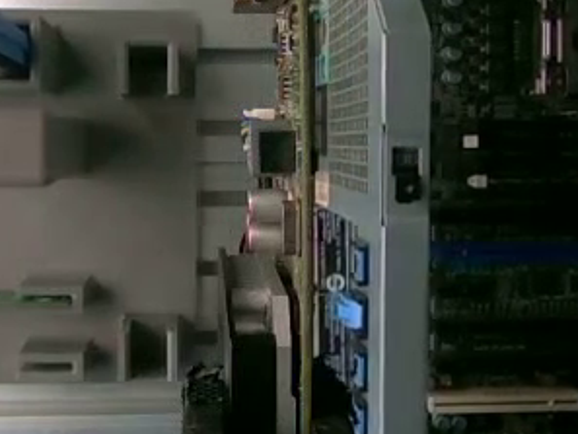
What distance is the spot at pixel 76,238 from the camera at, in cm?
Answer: 41.8 cm.
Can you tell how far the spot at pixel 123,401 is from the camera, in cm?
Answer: 43.2 cm.
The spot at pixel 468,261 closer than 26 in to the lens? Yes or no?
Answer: Yes.
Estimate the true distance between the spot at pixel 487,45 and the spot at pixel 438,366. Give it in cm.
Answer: 17.6 cm.
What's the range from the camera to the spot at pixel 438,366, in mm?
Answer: 433 mm.
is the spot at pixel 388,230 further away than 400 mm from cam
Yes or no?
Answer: No.
